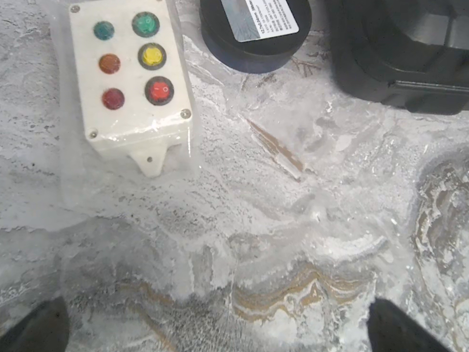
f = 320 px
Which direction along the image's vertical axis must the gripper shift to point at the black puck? Up
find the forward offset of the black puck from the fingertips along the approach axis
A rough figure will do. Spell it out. Seventeen centimetres
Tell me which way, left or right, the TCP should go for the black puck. Right
